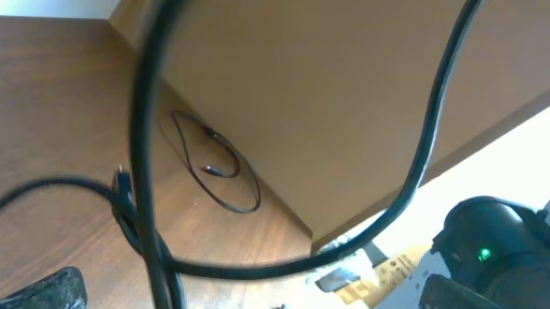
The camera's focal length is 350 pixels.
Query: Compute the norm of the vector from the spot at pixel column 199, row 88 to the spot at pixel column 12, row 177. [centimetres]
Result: 55.0 centimeters
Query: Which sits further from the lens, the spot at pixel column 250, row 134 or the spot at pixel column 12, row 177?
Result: The spot at pixel column 250, row 134
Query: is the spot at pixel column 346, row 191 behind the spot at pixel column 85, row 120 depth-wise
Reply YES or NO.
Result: YES
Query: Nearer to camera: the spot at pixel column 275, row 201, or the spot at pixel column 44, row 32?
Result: The spot at pixel column 44, row 32
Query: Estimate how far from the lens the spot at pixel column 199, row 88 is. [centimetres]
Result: 92.6 centimeters
